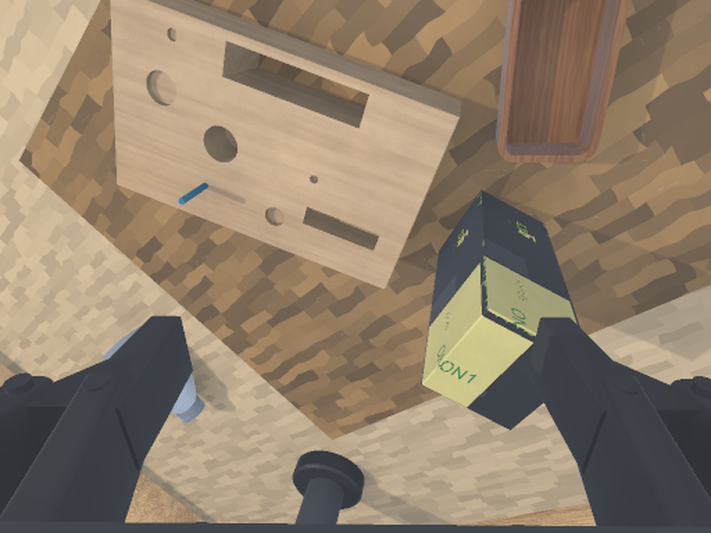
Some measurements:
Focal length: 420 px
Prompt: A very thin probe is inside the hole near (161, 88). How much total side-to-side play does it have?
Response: about 0.021 meters

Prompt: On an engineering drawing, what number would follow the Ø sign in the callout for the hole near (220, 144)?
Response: about 0.024 meters

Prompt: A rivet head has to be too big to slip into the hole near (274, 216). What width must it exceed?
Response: about 0.014 meters

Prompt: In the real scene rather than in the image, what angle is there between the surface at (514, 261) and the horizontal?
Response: about 90 degrees

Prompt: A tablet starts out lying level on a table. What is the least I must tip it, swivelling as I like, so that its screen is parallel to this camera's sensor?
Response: about 34 degrees

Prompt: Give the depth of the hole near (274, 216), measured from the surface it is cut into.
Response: about 0.005 meters

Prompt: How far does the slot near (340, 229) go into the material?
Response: about 0.022 meters

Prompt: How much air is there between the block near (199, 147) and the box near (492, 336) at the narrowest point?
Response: about 0.030 meters

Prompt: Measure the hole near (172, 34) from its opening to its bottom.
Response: about 0.003 meters

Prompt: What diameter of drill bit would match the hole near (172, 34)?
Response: about 0.007 meters

